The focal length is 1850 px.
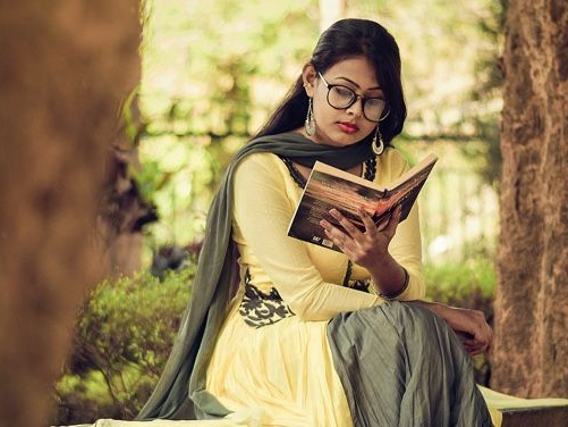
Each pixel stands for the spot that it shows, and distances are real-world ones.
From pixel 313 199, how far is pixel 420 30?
18.4 metres

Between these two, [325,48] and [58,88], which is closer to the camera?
[58,88]

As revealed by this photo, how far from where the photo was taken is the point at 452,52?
2252 cm

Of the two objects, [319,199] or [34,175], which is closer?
[34,175]

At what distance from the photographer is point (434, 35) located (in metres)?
22.6

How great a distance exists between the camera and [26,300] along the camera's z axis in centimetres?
81

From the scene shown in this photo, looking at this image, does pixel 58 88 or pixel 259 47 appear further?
pixel 259 47

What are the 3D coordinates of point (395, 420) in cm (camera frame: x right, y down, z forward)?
(28, 52, 465)

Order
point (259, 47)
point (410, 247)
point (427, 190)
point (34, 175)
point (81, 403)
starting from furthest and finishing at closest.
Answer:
1. point (259, 47)
2. point (427, 190)
3. point (81, 403)
4. point (410, 247)
5. point (34, 175)

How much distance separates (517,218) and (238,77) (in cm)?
1539

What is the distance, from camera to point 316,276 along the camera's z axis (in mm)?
4849

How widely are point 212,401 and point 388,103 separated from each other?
944 millimetres

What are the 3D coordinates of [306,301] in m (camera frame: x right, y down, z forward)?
(0.06, 0.23, 4.81)

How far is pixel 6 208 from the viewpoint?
2.57 ft

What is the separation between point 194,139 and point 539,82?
19.6 feet

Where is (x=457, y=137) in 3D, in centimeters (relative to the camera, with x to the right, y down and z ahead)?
(121, -53, 1289)

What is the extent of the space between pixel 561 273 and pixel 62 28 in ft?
20.4

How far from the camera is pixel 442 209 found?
14684mm

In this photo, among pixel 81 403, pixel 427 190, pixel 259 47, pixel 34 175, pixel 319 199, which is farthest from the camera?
pixel 259 47

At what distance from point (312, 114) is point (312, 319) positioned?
2.19 feet

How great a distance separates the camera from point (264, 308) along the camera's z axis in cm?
508

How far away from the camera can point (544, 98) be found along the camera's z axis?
278 inches

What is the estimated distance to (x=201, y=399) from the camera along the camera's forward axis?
4976 mm
